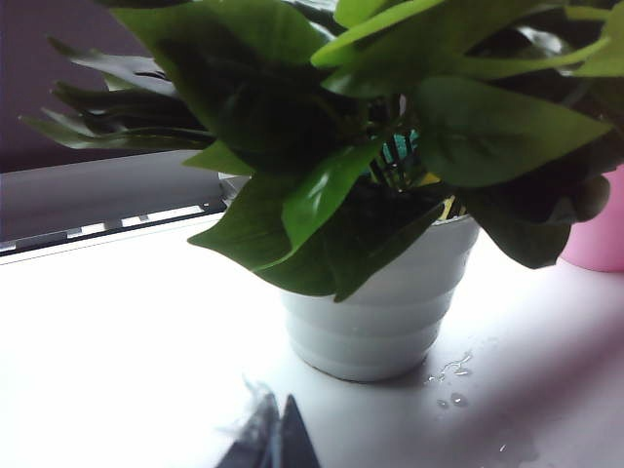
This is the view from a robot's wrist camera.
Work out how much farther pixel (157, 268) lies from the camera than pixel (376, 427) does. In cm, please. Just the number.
15.8
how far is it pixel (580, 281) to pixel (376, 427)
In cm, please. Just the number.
27.8
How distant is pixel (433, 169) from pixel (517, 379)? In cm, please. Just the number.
24.6
